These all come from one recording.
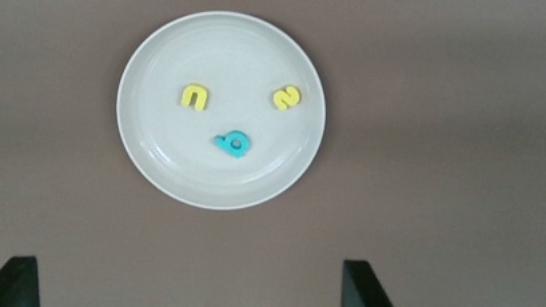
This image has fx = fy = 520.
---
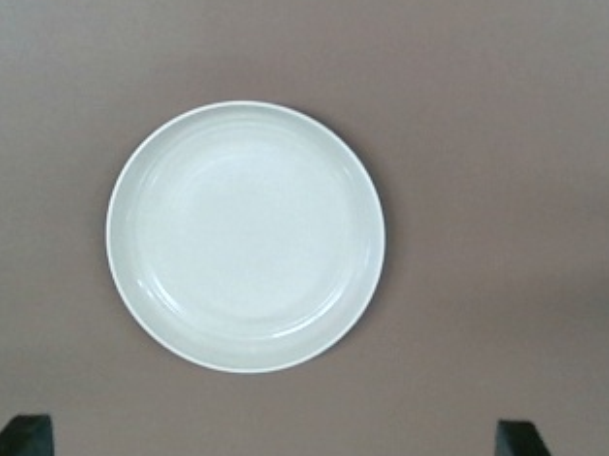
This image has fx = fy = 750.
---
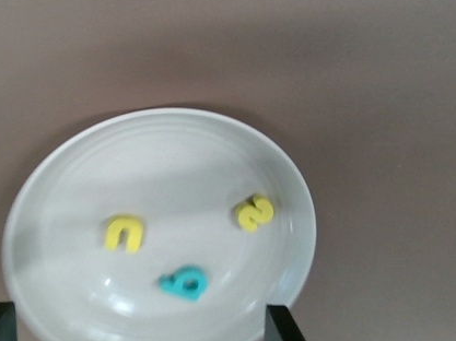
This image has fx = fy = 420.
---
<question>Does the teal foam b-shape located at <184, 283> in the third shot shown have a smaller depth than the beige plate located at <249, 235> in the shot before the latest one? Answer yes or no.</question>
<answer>yes</answer>
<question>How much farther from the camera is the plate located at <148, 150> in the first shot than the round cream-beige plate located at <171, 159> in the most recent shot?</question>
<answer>25.3 centimetres</answer>
